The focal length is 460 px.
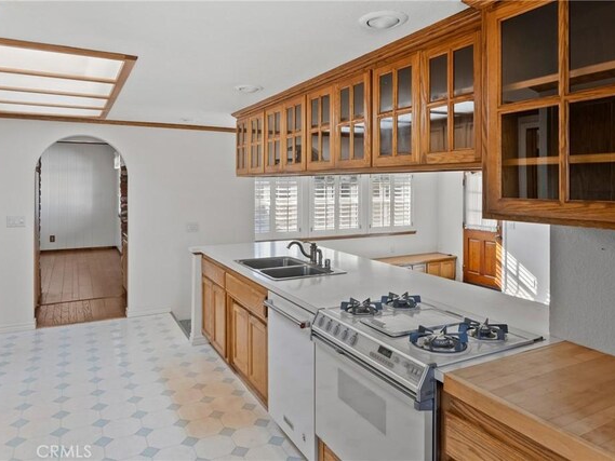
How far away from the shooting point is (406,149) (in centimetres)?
228

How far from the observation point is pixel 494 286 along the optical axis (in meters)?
7.27

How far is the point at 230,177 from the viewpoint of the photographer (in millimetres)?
5517

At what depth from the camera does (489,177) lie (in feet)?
5.43

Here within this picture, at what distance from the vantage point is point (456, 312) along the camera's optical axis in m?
2.16

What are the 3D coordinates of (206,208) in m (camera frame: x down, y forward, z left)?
(-0.26, 5.41, 1.20)

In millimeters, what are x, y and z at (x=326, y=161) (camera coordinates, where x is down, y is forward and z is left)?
(-458, 3016, -128)

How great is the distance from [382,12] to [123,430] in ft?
8.86

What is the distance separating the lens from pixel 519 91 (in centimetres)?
154

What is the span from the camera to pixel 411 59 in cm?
224

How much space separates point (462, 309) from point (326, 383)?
0.74 meters

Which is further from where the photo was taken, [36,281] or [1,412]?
[36,281]

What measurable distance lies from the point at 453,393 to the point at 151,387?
2.57 metres

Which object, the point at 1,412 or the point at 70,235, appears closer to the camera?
the point at 1,412

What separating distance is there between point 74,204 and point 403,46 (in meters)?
9.76

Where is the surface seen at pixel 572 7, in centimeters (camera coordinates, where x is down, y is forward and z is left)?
(-67, 138, -79)

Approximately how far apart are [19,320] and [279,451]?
3441 millimetres

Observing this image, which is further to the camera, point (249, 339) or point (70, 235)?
point (70, 235)

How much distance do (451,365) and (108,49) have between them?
88.9 inches

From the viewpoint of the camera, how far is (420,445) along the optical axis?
156 centimetres

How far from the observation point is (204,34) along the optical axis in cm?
216

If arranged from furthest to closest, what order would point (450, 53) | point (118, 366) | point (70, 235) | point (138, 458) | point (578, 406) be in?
point (70, 235)
point (118, 366)
point (138, 458)
point (450, 53)
point (578, 406)

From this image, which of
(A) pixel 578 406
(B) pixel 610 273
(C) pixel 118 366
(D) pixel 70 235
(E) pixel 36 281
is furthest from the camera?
(D) pixel 70 235
